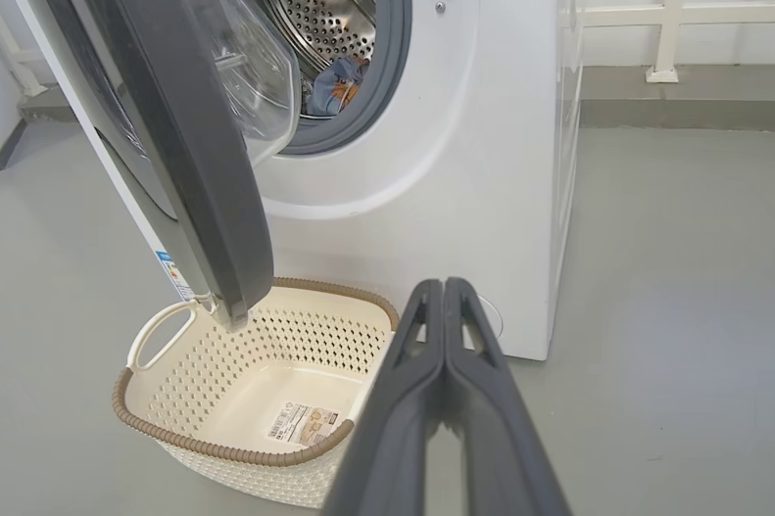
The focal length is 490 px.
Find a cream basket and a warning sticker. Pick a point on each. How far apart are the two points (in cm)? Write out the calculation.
Cream basket: at (247, 398), depth ≈ 61.7 cm
Warning sticker: at (304, 424), depth ≈ 57.1 cm
Gap in the image plane ≈ 8.6 cm
Depth gap = 61.7 − 57.1 = 4.6 cm
Total distance = √(gap in the image plane² + depth gap²) = √(8.6² + 4.6²) = 9.8 cm
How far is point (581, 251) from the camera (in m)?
0.773
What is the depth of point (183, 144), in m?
0.207
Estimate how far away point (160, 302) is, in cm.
80.4
